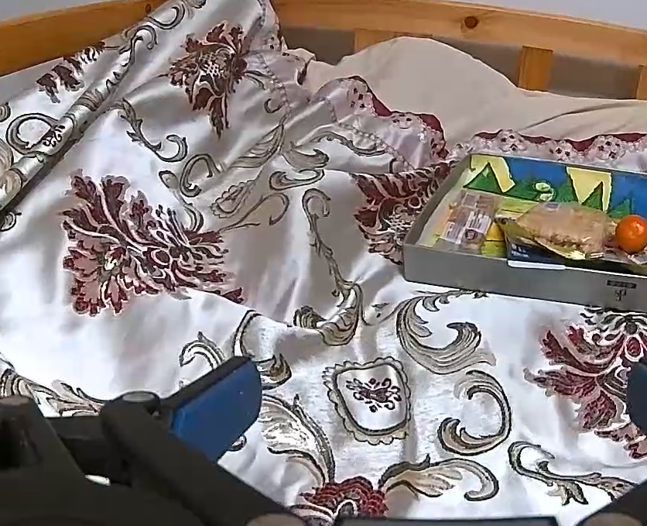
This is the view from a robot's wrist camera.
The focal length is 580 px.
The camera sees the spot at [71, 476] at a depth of 2.8 in.
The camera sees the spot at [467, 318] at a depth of 16.4 in.
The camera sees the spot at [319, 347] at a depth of 14.4 in.
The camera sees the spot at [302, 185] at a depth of 19.8 in.
